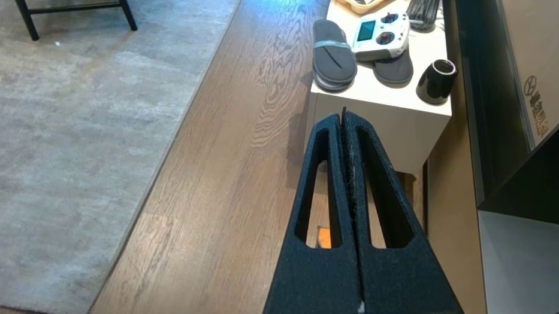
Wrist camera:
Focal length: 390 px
Could you estimate how far the spot at pixel (x=502, y=127) is from the camera in mm? Number only.
=> 836
the spot at pixel (x=201, y=21) or the spot at pixel (x=144, y=252) nearer to camera
=> spot at pixel (x=144, y=252)
Which is the closer of the two, the spot at pixel (x=268, y=255) or the spot at pixel (x=13, y=70)?
=> spot at pixel (x=268, y=255)
What depth does the camera see the spot at pixel (x=414, y=33) at in mm? Number only.
=> 1184
